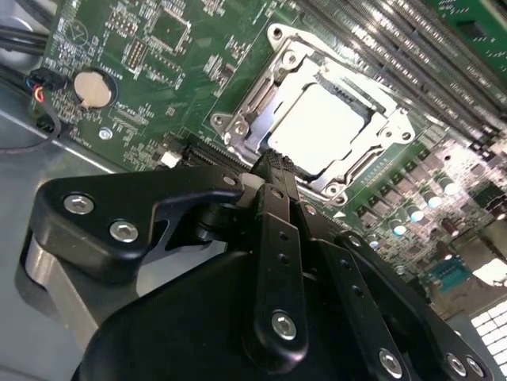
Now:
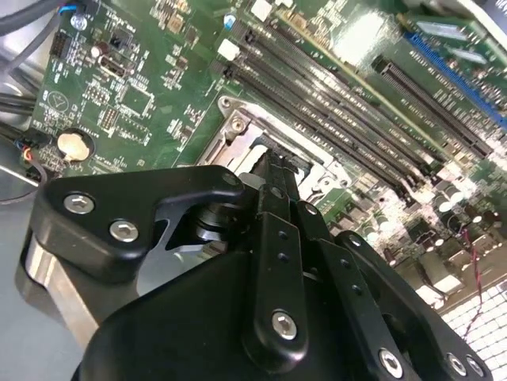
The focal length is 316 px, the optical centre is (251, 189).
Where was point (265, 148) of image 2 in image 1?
[322, 88]
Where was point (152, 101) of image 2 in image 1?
[188, 31]
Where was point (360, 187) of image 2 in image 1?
[424, 142]
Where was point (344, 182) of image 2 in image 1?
[408, 135]
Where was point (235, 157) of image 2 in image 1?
[285, 101]
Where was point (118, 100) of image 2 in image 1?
[147, 30]
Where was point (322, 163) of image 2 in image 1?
[383, 112]
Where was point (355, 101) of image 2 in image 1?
[431, 29]
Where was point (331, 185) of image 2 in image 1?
[392, 138]
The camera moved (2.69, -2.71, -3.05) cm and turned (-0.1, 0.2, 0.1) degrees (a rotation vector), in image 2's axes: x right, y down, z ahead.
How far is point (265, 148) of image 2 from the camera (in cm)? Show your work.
Same point in image 1: (322, 88)
Lens distortion: small
With the camera's turn undone = (322, 88) rotated by (0.1, -0.2, -0.1) degrees = (321, 87)
Shift in y = 87 - 148 = -61 px
Pixels from centre = 87 - 189 = -102 px
Depth = (focal length * move down - pixels from centre * move ahead) / shift = (316 * (-2.71) - (-102) * (-3.05)) / (-61) = (-856.36 - 311.1) / (-61) = -1167.46 / (-61) = 19.1 cm
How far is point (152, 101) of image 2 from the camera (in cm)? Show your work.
Same point in image 1: (188, 31)
Lens distortion: small
With the camera's turn undone = (188, 31) rotated by (0.1, -0.2, -0.1) degrees = (187, 30)
Shift in y = 30 - 101 = -71 px
Pixels from centre = 30 - 189 = -159 px
Depth = (focal length * move down - pixels from centre * move ahead) / shift = (316 * (-2.71) - (-159) * (-3.05)) / (-71) = (-856.36 - 484.95) / (-71) = -1341.31 / (-71) = 18.9 cm
